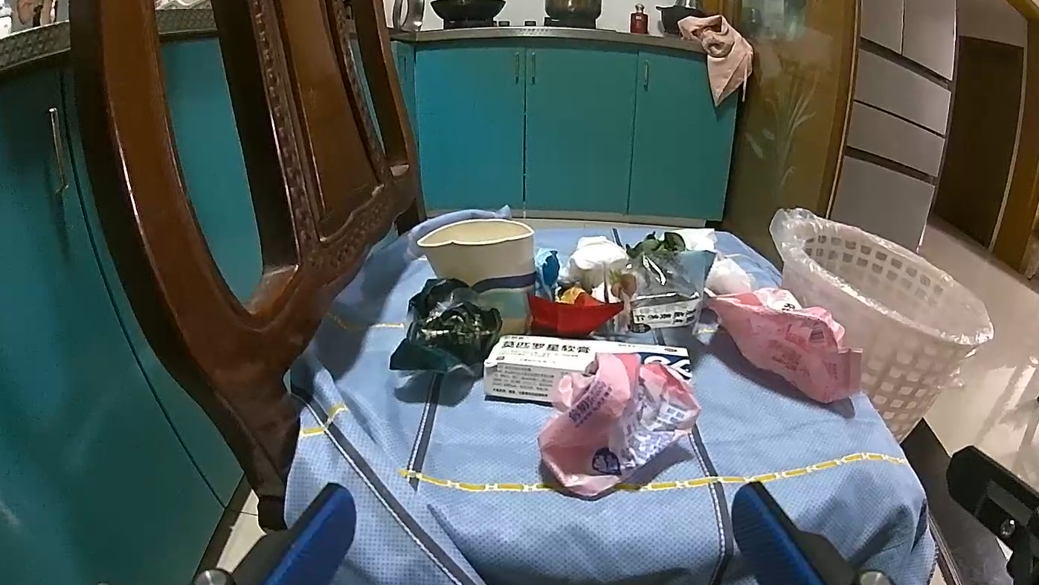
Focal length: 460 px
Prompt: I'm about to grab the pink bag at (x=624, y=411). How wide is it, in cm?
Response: approximately 5.9 cm

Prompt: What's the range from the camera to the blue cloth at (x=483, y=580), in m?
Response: approximately 0.217 m

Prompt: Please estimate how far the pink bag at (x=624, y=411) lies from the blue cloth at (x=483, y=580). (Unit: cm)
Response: approximately 11.3 cm

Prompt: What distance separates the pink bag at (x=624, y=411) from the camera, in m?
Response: approximately 0.223 m

